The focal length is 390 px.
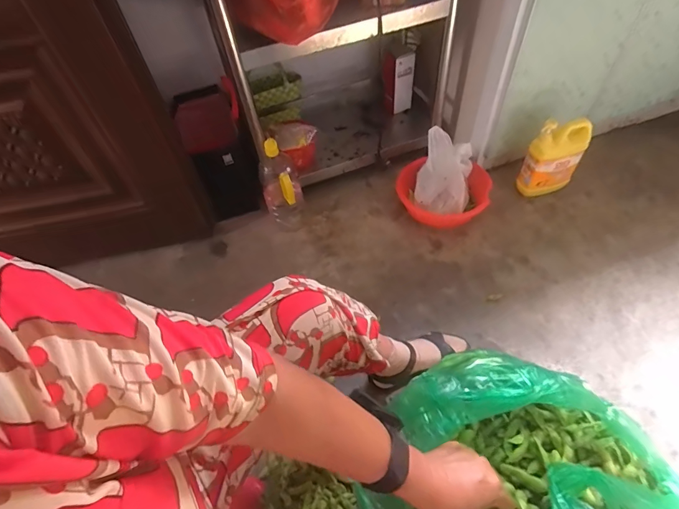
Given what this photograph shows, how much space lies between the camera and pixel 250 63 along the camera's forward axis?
862 millimetres

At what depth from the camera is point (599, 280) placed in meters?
0.987

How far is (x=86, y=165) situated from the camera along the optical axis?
891 millimetres

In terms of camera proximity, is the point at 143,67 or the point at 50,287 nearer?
the point at 50,287

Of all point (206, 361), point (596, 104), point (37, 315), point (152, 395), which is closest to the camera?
point (37, 315)

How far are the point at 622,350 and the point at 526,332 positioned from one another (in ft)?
0.660

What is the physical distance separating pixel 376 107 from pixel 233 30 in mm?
608

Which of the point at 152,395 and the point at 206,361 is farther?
the point at 206,361

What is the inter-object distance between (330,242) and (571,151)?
0.708 metres

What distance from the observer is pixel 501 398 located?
42.3 centimetres

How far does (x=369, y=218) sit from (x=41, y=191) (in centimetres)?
86.0

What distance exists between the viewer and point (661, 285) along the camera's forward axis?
0.981m

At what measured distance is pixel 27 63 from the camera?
2.156ft

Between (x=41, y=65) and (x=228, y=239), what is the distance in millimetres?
597

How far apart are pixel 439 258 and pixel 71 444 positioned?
983mm

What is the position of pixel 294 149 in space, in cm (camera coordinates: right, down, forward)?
(-13.1, -30.0, 110.1)

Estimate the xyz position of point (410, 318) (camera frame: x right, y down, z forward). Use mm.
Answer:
(176, 160, 969)

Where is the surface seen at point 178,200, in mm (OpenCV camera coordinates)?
(-483, -163, 1144)

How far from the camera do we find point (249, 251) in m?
1.136

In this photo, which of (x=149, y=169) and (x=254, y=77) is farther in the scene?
(x=254, y=77)

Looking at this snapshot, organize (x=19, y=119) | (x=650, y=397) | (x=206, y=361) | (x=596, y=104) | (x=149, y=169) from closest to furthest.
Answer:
(x=206, y=361)
(x=19, y=119)
(x=650, y=397)
(x=149, y=169)
(x=596, y=104)

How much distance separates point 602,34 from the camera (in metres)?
1.006

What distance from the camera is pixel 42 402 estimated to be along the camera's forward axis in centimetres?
15.9
